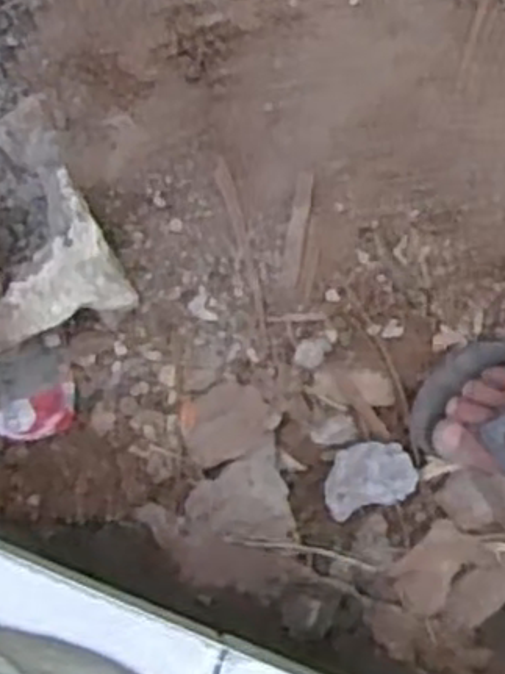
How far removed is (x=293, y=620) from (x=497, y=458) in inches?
7.74

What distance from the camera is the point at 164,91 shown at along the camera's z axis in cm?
82.9

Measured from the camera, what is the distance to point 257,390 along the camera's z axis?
0.846 m

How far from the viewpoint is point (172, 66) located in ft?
2.681

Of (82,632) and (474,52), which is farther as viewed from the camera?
(474,52)

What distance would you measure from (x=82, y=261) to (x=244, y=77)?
0.195 meters

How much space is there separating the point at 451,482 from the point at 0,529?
1.161ft

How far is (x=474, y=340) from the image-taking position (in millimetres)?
828

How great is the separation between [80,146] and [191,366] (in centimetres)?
20.4

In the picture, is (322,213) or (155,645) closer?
(155,645)

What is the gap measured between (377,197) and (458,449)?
0.205 meters

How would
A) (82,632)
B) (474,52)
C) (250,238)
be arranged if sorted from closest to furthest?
1. (82,632)
2. (474,52)
3. (250,238)

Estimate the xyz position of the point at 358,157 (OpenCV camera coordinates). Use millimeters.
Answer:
(84, -142, 813)

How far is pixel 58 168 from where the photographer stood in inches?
32.82

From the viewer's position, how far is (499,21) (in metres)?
0.743

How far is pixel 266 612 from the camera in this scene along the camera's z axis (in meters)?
0.812

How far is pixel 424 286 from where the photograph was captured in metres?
0.825

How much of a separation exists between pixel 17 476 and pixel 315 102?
37.5 cm

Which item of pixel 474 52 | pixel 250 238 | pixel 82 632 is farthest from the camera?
pixel 250 238

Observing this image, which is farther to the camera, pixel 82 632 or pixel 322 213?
pixel 322 213

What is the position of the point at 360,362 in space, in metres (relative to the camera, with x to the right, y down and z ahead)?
(0.086, 0.019, 0.840)

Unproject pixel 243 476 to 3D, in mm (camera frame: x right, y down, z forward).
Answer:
(-8, 109, 837)

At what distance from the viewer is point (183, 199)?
0.861m
